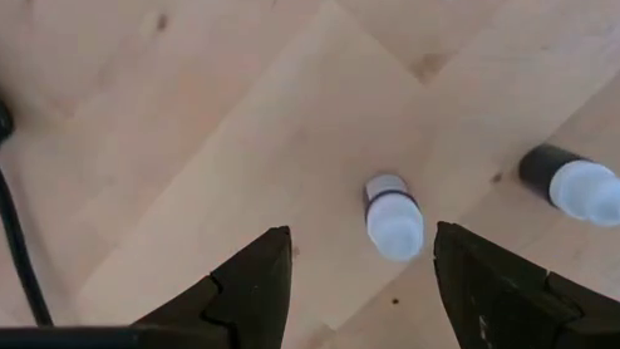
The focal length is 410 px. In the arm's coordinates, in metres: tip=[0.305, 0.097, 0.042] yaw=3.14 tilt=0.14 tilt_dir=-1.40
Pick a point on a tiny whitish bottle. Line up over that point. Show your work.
Tiny whitish bottle: at (394, 216)
Going straight down, the gripper lands at: (351, 183)
Offset right in the picture ≈ 0.012 m
Offset up in the picture ≈ -0.001 m
Picture right, in the arm's axes = (cos(yaw), sin(yaw)) = (cos(3.14), sin(3.14)) = (-1.000, 0.002)
Picture up, in the arm's axes = (-sin(yaw), cos(yaw)) = (-0.002, -1.000)
Move = offset right · picture right + offset up · picture up = 0.012 · (-1.000, 0.002) + (-0.001) · (-0.002, -1.000) = (-0.012, 0.001) m
Goal = tip + move = (0.305, 0.097) + (-0.012, 0.001) = (0.293, 0.098) m
Length of the move = √((-0.012)² + 0.001²) = 0.012 m
Lined up to begin with (within 0.02 m)? 0.012 < 0.02, so yes
